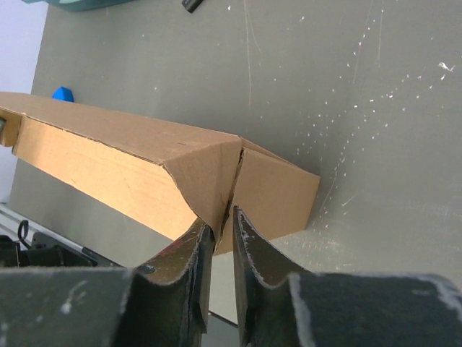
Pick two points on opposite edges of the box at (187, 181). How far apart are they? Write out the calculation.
True span ≈ 31.3 cm
Edge pixels: (5, 125), (307, 219)
Span in the image = √((307 - 5)² + (219 - 125)²) = 316 px
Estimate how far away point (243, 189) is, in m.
0.17
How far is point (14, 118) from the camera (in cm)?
27.2
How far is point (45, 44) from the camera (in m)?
0.64
